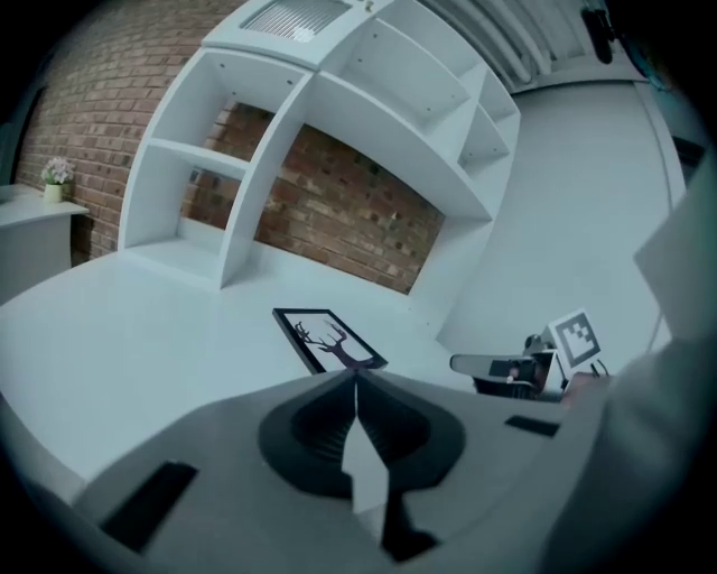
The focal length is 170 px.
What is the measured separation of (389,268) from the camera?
79.8 centimetres

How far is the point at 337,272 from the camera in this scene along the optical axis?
2.026 feet

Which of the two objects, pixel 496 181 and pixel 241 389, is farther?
pixel 496 181

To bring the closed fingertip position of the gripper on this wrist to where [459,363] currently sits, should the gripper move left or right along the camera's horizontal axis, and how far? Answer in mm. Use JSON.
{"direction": "right", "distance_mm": 122}

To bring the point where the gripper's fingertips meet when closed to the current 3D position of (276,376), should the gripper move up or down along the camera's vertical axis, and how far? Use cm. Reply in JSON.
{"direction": "down", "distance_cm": 6.1}

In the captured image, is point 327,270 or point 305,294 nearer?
point 305,294

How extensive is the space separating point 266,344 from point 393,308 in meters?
0.601

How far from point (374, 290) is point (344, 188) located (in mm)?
424

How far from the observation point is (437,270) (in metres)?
0.685

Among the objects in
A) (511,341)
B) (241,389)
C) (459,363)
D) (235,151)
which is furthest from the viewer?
(511,341)

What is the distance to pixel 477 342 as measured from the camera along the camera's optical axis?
0.702m

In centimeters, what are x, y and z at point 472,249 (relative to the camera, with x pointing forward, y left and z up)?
(55.9, -43.2, 14.4)

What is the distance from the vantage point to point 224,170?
303mm

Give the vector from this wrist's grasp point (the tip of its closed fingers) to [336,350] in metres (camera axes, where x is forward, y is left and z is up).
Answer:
(0.181, 0.045, -0.059)

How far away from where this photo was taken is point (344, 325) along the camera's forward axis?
39.1cm

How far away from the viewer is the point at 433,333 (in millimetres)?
617

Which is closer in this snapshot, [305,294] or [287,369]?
[287,369]

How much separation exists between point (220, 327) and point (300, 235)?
46.5 cm

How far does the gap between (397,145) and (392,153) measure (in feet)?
0.162

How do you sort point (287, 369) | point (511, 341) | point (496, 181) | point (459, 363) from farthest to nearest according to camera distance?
1. point (511, 341)
2. point (496, 181)
3. point (287, 369)
4. point (459, 363)

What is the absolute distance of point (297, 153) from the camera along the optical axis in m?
0.485

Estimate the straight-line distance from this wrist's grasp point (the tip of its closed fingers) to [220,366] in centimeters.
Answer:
18.5

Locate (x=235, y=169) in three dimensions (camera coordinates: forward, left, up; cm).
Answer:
(25.3, 24.0, 23.4)

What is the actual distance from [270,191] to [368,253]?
0.455 meters

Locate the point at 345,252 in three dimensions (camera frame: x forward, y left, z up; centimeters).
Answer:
(69.0, 4.8, 14.4)

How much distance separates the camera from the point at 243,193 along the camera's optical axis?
0.830 ft

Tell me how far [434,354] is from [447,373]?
0.082 meters
